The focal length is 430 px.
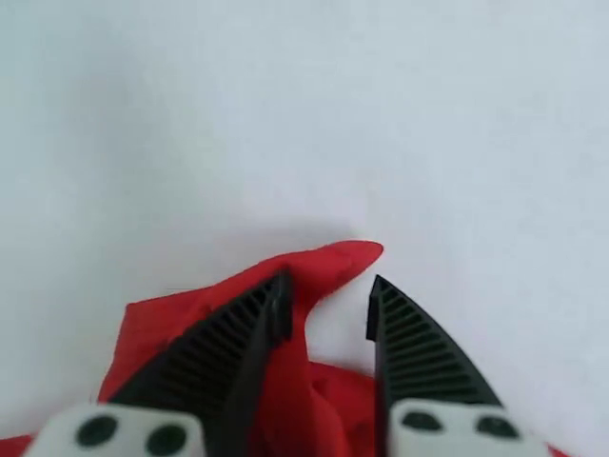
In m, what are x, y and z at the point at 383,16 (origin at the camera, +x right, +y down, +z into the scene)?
(0.022, -0.068, 0.139)

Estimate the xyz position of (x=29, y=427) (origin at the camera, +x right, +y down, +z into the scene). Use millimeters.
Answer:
(-127, 88, 190)

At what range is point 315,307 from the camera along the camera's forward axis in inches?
6.13

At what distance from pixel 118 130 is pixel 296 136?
72 mm

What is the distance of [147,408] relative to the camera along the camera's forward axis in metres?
0.078

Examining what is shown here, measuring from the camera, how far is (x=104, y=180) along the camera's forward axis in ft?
0.556

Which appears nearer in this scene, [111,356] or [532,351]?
[532,351]

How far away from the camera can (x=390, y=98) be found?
0.141m

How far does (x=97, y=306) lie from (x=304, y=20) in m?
0.135

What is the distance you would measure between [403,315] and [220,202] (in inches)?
3.25

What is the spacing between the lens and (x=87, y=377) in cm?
18.0

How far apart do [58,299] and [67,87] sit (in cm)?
8.6

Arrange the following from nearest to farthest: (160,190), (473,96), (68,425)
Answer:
(68,425)
(473,96)
(160,190)

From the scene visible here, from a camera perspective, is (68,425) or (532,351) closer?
(68,425)

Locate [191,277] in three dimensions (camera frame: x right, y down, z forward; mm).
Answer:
(-47, 19, 164)

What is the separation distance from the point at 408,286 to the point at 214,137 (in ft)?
0.286

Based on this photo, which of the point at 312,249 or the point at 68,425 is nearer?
the point at 68,425

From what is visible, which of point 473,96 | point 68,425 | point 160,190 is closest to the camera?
point 68,425

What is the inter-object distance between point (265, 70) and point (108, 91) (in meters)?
0.065

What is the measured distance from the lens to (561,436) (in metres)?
0.141

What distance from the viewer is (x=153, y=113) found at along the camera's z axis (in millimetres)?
162

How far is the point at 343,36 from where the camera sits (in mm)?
142

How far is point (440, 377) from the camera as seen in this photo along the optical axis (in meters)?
0.089
